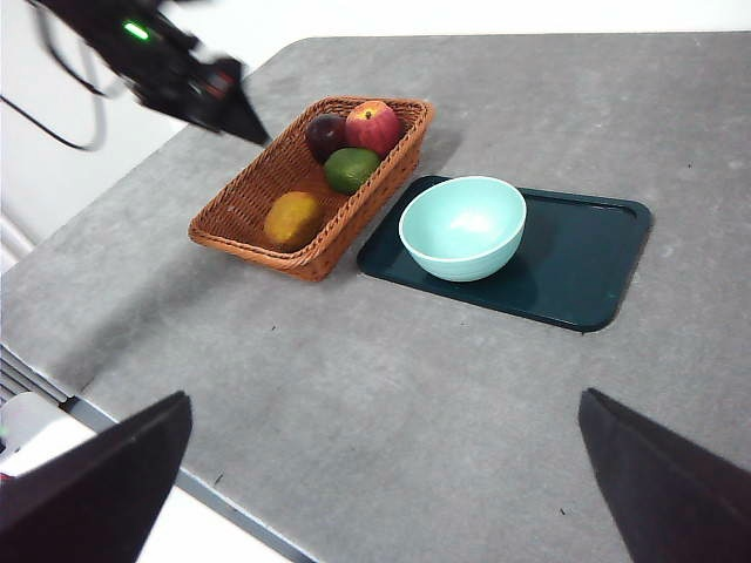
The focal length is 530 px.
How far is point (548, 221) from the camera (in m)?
0.543
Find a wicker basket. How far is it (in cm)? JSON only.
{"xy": [228, 225], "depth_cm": 63.8}
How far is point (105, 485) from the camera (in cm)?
9.1
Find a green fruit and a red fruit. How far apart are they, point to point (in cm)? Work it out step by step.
Green fruit: at (347, 169), depth ≈ 61.2 cm
Red fruit: at (373, 126), depth ≈ 62.7 cm
Difference in the image plane ≈ 6.2 cm
Depth difference = 62.7 - 61.2 = 1.5 cm
Distance = sqrt(difference in the image plane^2 + depth difference^2) = sqrt(6.2^2 + 1.5^2) = 6.4 cm
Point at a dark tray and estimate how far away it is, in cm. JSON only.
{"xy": [567, 276], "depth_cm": 48.7}
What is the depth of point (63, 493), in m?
0.082
